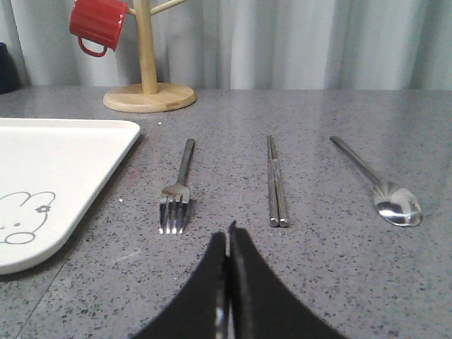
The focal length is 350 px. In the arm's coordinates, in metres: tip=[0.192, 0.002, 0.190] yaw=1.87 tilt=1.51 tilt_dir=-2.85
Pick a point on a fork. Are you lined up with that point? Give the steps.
Fork: pixel (179, 191)
Spot straight below the gripper: below the picture
Error right in the picture ≈ -0.044 m
Error up in the picture ≈ 0.166 m
Picture right, in the arm's axes = (cos(yaw), sin(yaw)) = (cos(1.87), sin(1.87)) = (-0.295, 0.956)
Picture up, in the arm's axes = (-sin(yaw), cos(yaw)) = (-0.956, -0.295)
Move = error right * picture right + error up * picture up = -0.044 * (-0.295, 0.956) + 0.166 * (-0.956, -0.295) = (-0.146, -0.091) m
Target = tip + move = (0.192, 0.002) + (-0.146, -0.091) = (0.046, -0.089) m
Distance to move = sqrt((-0.146)^2 + (-0.091)^2) = 0.172 m
Lined up (within 0.02 m)? 0.172 >= 0.02, so no
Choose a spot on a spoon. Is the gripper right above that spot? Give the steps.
Spoon: pixel (381, 188)
Spot straight below the gripper: below the picture
Error right in the picture ≈ 0.135 m
Error up in the picture ≈ 0.183 m
Picture right, in the arm's axes = (cos(yaw), sin(yaw)) = (cos(1.87), sin(1.87)) = (-0.295, 0.956)
Picture up, in the arm's axes = (-sin(yaw), cos(yaw)) = (-0.956, -0.295)
Move = error right * picture right + error up * picture up = 0.135 * (-0.295, 0.956) + 0.183 * (-0.956, -0.295) = (-0.215, 0.075) m
Target = tip + move = (0.192, 0.002) + (-0.215, 0.075) = (-0.023, 0.077) m
Distance to move = sqrt((-0.215)^2 + 0.075^2) = 0.228 m
Lined up (within 0.02 m)? 0.228 >= 0.02, so no
